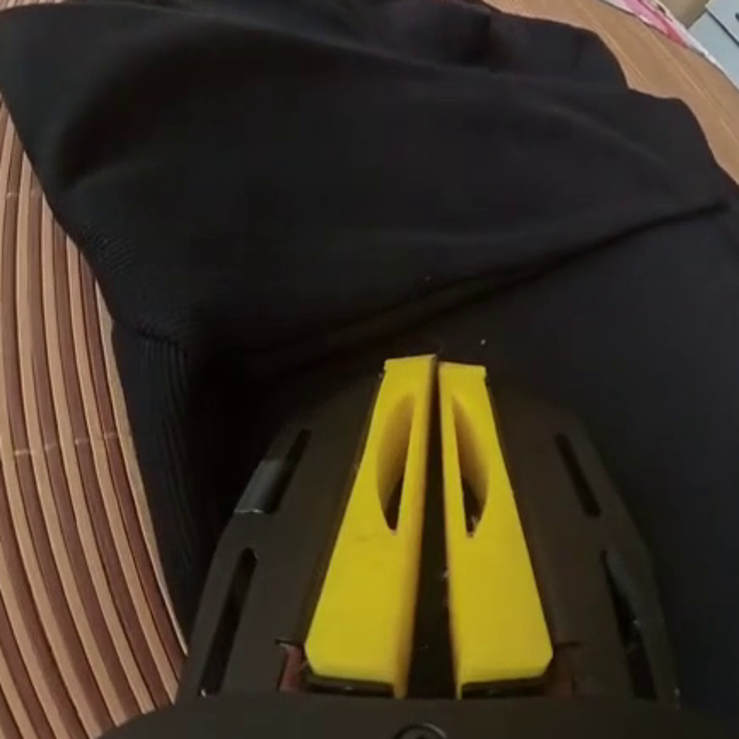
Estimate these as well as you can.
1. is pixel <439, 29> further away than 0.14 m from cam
Yes.
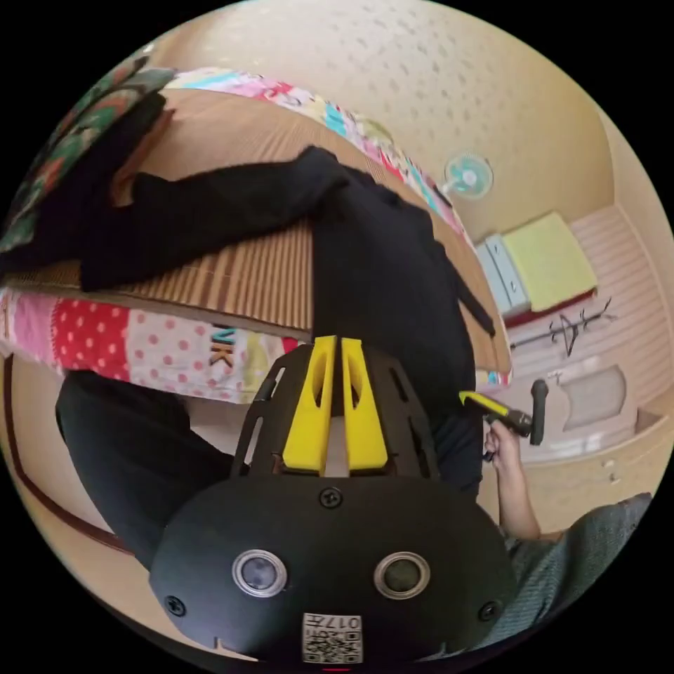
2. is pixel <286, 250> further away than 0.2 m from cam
Yes.
